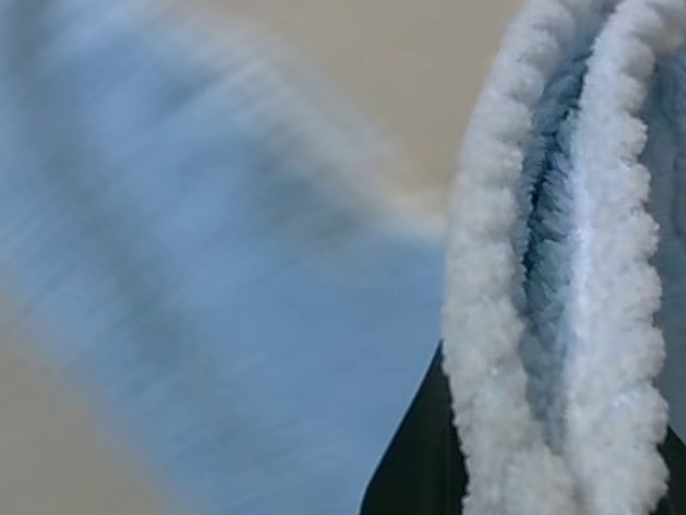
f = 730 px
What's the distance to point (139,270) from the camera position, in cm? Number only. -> 21.2
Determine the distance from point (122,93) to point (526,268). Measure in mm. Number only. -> 197
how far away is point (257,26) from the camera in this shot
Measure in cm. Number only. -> 26.8
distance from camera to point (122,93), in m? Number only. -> 0.244
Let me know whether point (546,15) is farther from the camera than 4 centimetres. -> yes
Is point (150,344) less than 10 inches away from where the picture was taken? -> yes
